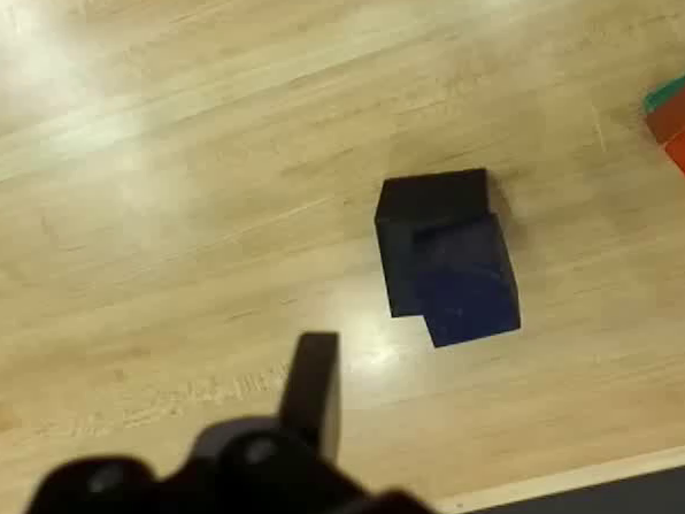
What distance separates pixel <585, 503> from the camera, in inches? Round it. 25 inches.
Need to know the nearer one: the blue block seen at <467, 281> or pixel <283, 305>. The blue block seen at <467, 281>.
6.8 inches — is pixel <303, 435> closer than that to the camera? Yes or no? Yes.
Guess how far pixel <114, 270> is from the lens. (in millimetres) 602 millimetres.
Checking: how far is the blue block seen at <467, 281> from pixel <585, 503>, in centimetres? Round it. 30 centimetres.
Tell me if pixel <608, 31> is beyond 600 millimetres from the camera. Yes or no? No.
